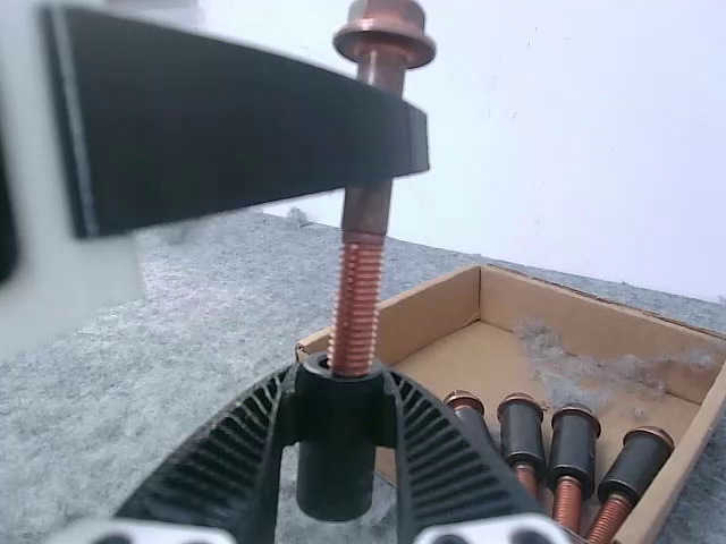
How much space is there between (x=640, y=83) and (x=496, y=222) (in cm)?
13.9

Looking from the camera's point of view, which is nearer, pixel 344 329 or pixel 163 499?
pixel 163 499

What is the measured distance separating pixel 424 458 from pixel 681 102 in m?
0.341

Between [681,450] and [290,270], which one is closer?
[681,450]

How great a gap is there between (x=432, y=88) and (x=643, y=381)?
259 millimetres

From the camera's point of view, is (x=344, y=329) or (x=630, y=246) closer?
(x=344, y=329)

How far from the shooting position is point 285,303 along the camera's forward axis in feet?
1.159

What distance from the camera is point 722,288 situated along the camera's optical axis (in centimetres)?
36.1

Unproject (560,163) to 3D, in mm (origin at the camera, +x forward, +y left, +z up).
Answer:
(380, -150, 77)

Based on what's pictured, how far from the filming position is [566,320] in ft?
0.939

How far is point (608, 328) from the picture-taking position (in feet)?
0.900

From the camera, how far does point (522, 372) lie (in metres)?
0.277

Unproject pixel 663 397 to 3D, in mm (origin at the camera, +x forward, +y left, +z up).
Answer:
(259, -154, -65)

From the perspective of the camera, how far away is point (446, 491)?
81 millimetres

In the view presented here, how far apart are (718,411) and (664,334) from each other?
2.72 inches

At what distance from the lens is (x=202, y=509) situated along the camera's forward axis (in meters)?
0.076

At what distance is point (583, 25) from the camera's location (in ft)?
1.120
